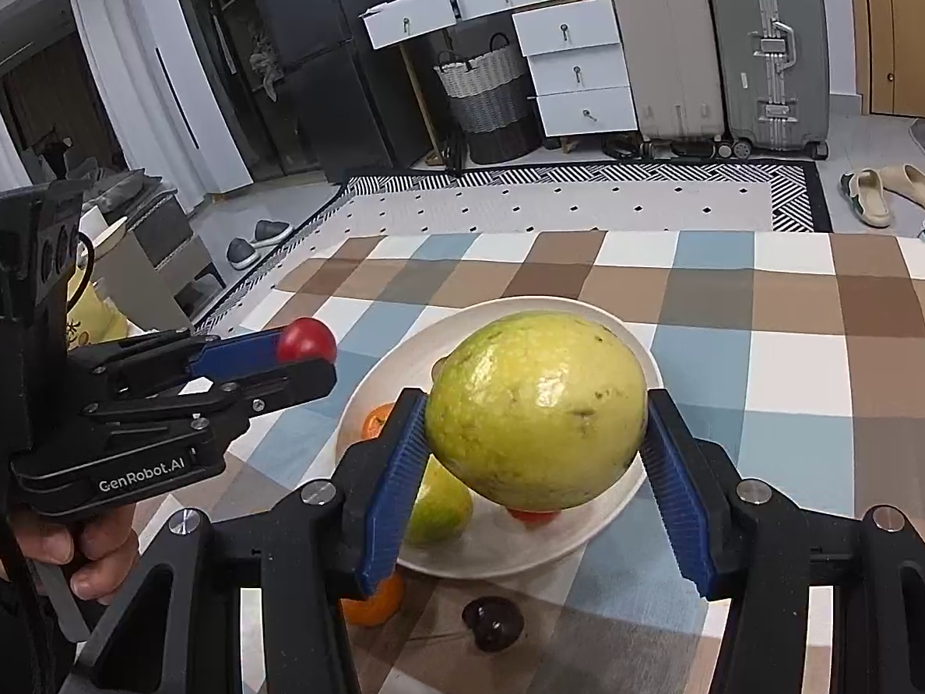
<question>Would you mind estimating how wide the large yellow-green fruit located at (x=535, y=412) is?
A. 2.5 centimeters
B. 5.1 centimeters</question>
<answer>B</answer>
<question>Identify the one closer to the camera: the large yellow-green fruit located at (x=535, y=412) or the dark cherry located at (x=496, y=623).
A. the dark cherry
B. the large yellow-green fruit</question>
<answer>B</answer>
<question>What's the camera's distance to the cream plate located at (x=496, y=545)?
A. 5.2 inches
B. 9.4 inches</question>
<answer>B</answer>
